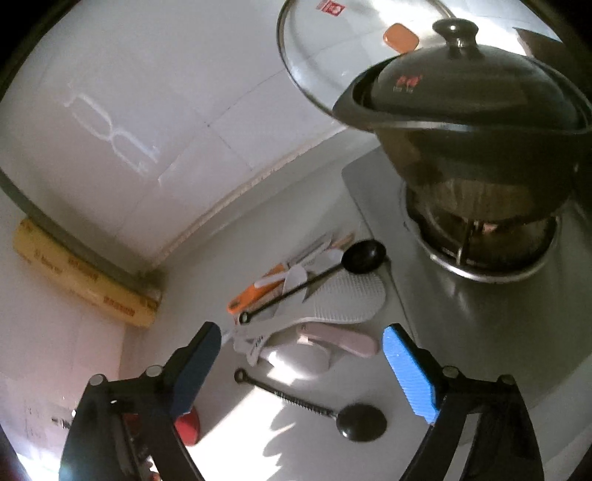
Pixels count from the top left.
Please give distance of the cup at column 187, row 426 from the white rice paddle at column 344, row 300. Answer in millimetres.
Answer:
Approximately 317 mm.
Depth reading at the surface at column 409, row 329 (millimetres)?
Answer:
Approximately 188 mm.
Determine whether the pink handle at column 340, row 342 is located at a distance greater than 370 mm from the camera. Reply YES or NO.
Answer:
NO.
Between the black ladle at column 361, row 422 and the cup at column 187, row 426, which is further from where the shot was taken?
Answer:
The cup.
I'd like the distance from the camera to the white rice paddle at column 344, row 300. Answer in millimetres.
Answer:
Approximately 230 mm.
